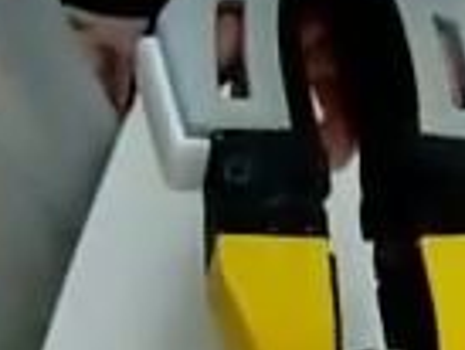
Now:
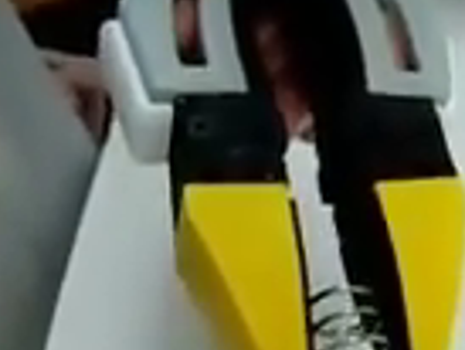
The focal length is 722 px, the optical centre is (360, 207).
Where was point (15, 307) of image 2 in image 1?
[22, 281]
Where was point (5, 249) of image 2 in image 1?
[16, 220]
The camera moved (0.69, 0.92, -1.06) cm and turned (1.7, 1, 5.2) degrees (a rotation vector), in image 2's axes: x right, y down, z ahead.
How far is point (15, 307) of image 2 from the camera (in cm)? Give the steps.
In image 1: (22, 281)
Lens distortion: too large to triangulate
Depth: about 29.3 cm
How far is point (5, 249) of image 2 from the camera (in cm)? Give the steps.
In image 1: (16, 220)
Lens distortion: too large to triangulate
Depth: about 30.0 cm
